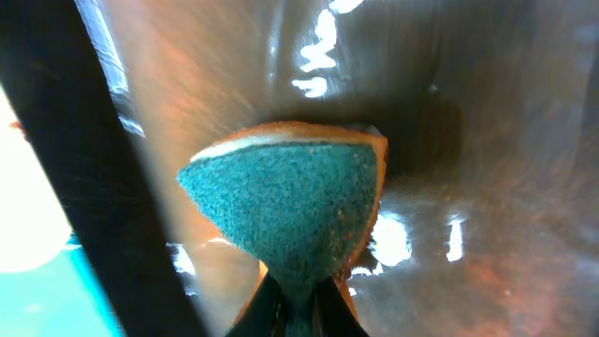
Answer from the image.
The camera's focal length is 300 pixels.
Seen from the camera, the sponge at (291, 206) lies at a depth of 7.1cm.
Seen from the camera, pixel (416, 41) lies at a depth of 9.3cm.
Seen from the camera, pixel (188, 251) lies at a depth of 14.4cm.
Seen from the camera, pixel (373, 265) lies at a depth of 12.7cm.
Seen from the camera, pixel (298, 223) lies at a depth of 7.2cm.
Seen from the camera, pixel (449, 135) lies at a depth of 10.0cm.
